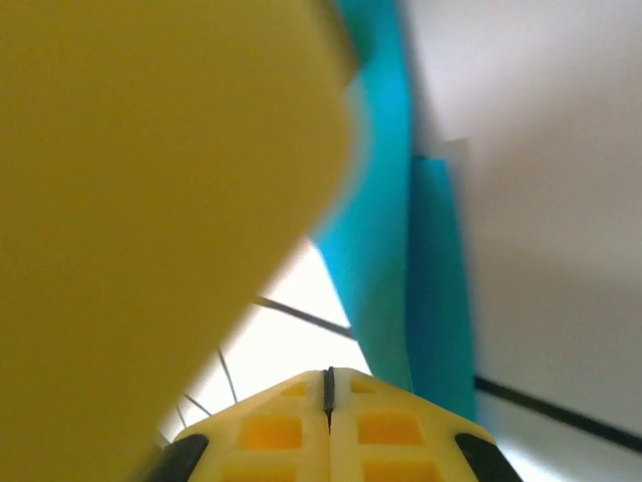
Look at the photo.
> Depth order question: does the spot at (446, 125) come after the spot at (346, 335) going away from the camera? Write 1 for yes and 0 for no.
0
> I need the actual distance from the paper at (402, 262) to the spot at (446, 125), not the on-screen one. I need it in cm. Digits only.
3.0
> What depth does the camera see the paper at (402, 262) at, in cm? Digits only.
8.6
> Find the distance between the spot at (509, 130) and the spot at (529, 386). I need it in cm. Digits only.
4.9
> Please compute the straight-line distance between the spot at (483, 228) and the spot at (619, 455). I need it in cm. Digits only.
4.6
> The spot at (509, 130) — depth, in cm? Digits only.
6.3
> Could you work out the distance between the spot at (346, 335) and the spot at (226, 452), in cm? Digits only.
5.8
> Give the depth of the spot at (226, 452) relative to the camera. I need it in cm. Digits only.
5.9
